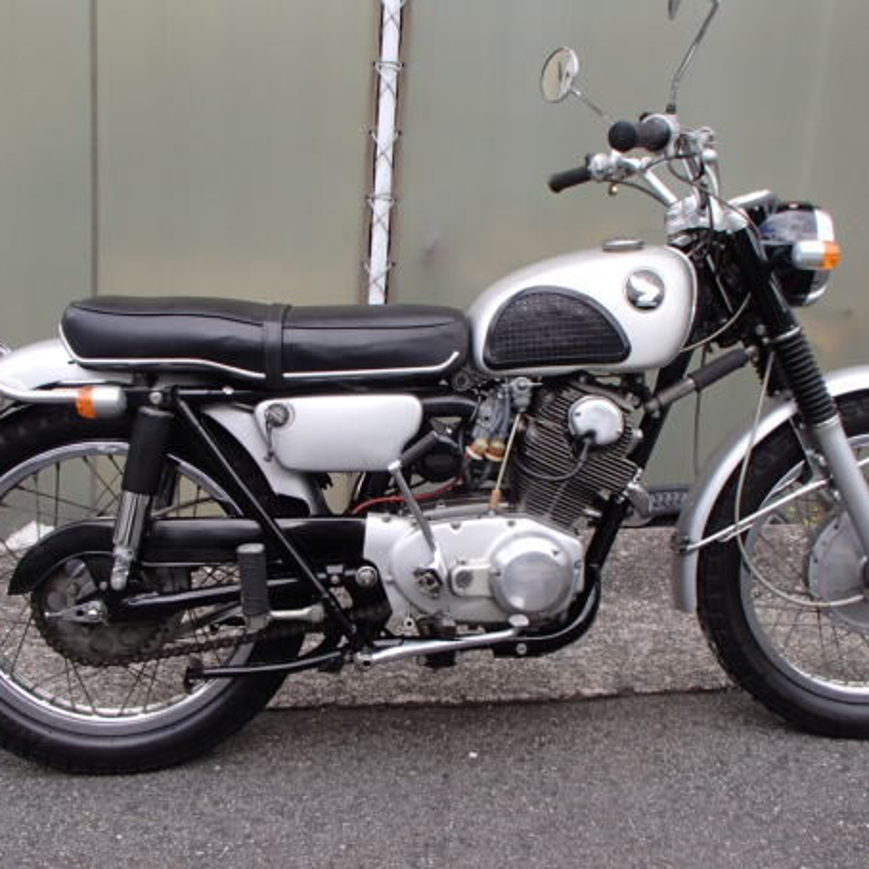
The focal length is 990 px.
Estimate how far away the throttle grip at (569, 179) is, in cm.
200.7
